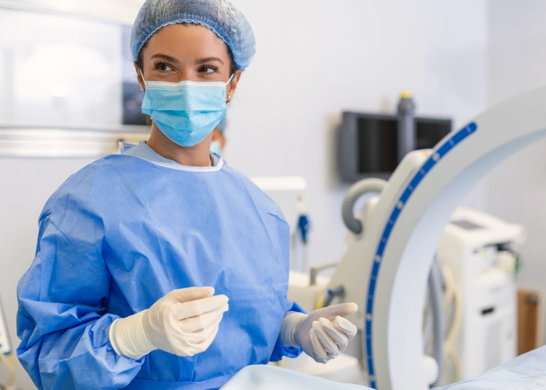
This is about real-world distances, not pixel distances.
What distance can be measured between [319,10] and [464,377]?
2.01 m

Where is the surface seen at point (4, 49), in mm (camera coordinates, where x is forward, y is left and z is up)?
(1922, 980, 532)

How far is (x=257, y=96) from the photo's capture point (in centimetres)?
267

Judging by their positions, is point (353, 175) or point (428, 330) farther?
point (353, 175)

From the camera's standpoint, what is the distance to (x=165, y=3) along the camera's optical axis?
1.02 m

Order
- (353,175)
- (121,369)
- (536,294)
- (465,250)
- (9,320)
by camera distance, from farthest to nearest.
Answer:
(536,294), (353,175), (465,250), (9,320), (121,369)

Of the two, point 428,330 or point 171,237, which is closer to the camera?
point 171,237

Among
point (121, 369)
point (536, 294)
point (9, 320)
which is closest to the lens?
point (121, 369)

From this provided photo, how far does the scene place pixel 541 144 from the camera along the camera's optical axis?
356cm

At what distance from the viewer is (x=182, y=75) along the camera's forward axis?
3.34 ft

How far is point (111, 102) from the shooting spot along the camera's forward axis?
2.19 metres

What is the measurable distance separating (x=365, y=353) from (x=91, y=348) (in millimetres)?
1052

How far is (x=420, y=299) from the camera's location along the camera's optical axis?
1.66 metres

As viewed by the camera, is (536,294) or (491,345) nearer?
(491,345)

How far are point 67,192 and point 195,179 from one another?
0.25 m

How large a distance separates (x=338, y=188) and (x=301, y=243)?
0.45 meters

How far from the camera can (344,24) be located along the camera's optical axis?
306 cm

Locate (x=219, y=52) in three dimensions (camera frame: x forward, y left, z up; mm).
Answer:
(1058, 107, 285)

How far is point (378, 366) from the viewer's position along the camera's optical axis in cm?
164

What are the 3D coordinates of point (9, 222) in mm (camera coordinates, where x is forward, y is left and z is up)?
(1958, 971, -101)

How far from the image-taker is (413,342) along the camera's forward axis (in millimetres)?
1666

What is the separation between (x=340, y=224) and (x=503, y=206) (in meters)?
1.45

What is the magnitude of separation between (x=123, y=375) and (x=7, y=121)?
1.43 meters
